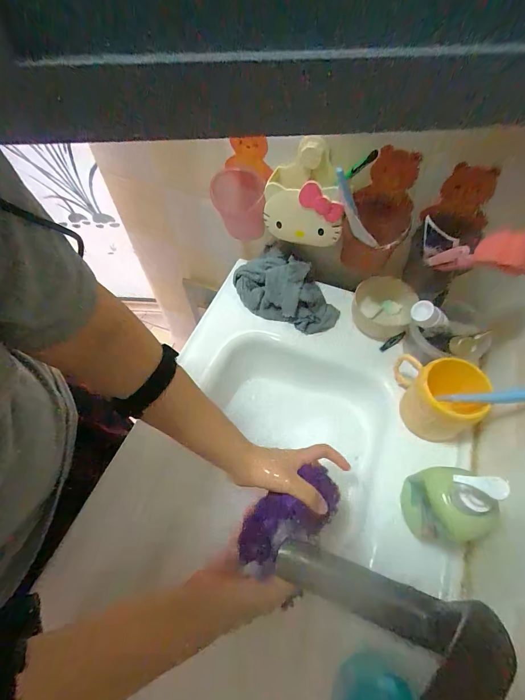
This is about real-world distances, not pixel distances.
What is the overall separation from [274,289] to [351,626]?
493mm

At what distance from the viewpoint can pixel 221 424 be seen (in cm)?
38.3

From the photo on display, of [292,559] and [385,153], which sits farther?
[385,153]

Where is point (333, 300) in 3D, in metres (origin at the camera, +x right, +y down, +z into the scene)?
(0.140, -0.099, 0.638)

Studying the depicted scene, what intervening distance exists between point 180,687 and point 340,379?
0.458 meters

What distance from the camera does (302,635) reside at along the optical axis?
416 millimetres

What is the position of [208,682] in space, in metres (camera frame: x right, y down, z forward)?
(-0.066, 0.407, 0.395)

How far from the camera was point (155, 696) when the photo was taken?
15.14 inches

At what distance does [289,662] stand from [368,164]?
0.643 metres

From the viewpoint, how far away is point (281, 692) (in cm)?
38.2

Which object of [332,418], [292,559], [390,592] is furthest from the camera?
[332,418]

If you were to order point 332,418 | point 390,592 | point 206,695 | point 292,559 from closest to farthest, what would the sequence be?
point 390,592 → point 292,559 → point 206,695 → point 332,418

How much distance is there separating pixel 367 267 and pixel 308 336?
0.152m

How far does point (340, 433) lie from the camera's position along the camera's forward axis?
0.554 m

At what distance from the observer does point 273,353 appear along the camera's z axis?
587mm

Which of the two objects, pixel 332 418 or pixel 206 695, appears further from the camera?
pixel 332 418

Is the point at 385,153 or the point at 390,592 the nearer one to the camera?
the point at 390,592

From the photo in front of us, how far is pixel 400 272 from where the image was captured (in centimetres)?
53.5

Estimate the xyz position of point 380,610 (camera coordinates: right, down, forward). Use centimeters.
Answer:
(10.5, 23.3, 28.9)

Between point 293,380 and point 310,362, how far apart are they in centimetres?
4.6

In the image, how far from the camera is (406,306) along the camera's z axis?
1.923 feet

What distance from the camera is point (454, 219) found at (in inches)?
18.20

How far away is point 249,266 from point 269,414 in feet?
0.895
